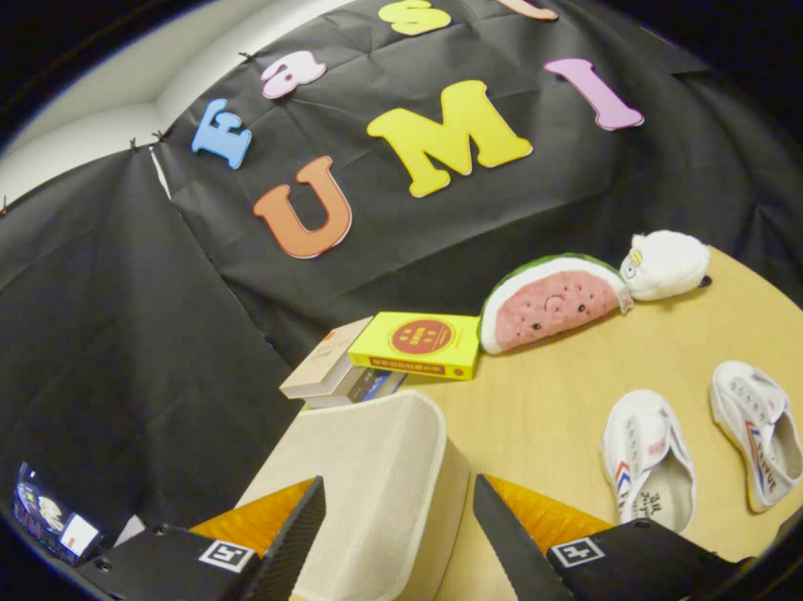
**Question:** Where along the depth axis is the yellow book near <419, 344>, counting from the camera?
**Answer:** 63.6 cm.

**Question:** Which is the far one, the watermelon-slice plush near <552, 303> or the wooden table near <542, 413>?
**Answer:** The watermelon-slice plush.

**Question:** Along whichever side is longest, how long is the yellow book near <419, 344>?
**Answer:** 26.9 cm.

